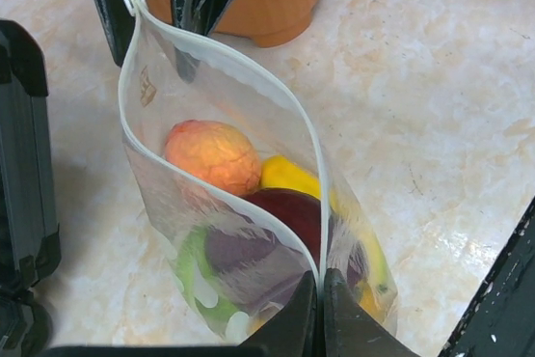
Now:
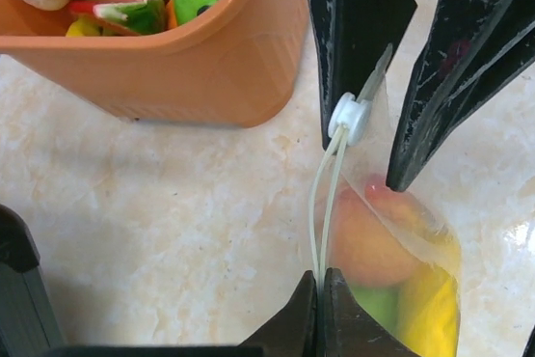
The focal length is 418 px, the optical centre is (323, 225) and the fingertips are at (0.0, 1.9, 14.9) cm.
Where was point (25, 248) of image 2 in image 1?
[38, 76]
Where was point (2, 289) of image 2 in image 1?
[10, 102]
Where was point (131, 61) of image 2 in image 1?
out of view
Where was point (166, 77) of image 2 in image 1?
out of view
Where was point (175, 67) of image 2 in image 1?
out of view
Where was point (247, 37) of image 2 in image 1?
out of view
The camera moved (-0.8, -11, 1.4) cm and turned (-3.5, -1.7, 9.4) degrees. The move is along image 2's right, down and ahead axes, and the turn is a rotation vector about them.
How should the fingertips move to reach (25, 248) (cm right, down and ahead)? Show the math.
Same point in image 1: (38, 76)
Lens distortion: small
Without the rotation = (38, 76) rotated by (3.5, 1.7, -9.4) degrees = (28, 98)
Shift in y = 98 - 248 = -150 px
Pixels from centre = 98 - 225 = -127 px
Depth = (focal length * move down - pixels from centre * move ahead) / shift = (418 * (-11) - (-127) * 1.4) / (-150) = (-4598 - (-177.8)) / (-150) = -4420.2 / (-150) = 29.5 cm
Right of the camera ~ -21.4 cm
Down from the camera ~ 1.7 cm
From the fingertips = (right, down, depth) - fingertips = (-21.4, 1.7, 29.5) - (0.0, 1.9, 14.9) = (-21.4, -0.2, 14.6) cm
Between the fingers? no
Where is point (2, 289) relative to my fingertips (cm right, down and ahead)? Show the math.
Same point in image 1: (10, 102)
Lens distortion: small
Without the rotation = (10, 102) rotated by (3.5, 1.7, -9.4) degrees = (6, 129)
Shift in y = 129 - 289 = -160 px
Pixels from centre = 129 - 225 = -96 px
Depth = (focal length * move down - pixels from centre * move ahead) / shift = (418 * (-11) - (-96) * 1.4) / (-160) = (-4598 - (-134.4)) / (-160) = -4463.6 / (-160) = 27.9 cm
Right of the camera ~ -21.8 cm
Down from the camera ~ 4.4 cm
From the fingertips = (right, down, depth) - fingertips = (-21.8, 4.4, 27.9) - (0.0, 1.9, 14.9) = (-21.8, 2.5, 13.0) cm
Between the fingers? no
